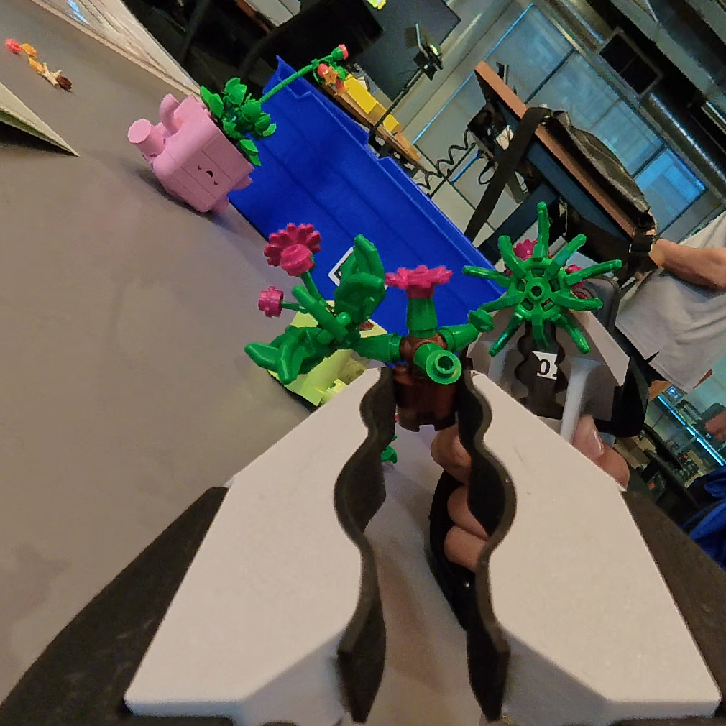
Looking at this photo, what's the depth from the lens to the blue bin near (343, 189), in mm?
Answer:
447 mm.
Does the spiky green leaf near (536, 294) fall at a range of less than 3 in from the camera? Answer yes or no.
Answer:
No.
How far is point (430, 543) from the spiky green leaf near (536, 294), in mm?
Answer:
164 mm.
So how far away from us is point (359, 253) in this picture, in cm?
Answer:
14.1 cm.
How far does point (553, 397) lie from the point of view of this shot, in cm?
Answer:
26.0 cm.
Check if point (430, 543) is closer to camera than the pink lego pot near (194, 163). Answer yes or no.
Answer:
Yes.
